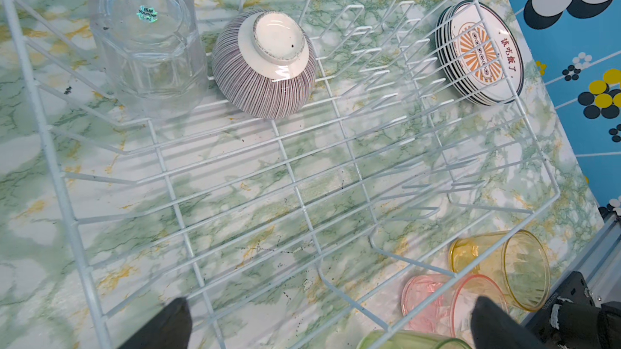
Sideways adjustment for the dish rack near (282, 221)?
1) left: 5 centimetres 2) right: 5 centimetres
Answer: 1) left: 5 centimetres
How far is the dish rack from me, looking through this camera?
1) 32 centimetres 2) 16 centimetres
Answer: 1) 32 centimetres
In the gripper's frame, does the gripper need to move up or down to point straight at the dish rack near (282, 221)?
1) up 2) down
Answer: 2) down
